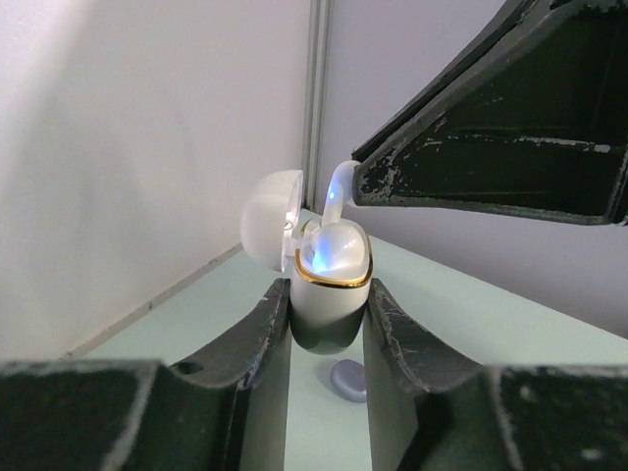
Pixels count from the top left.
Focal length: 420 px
The z-distance from the camera to the spot at [440, 91] is 133 millimeters.
As far as I can tell, the spot at [403, 267] is 775 millimeters from the camera.
A string stretched from the spot at [495, 306] to the spot at [403, 267] would measure 171 millimeters.
The spot at [369, 278] lies at a distance from the spot at [202, 201] of about 617 millimeters.
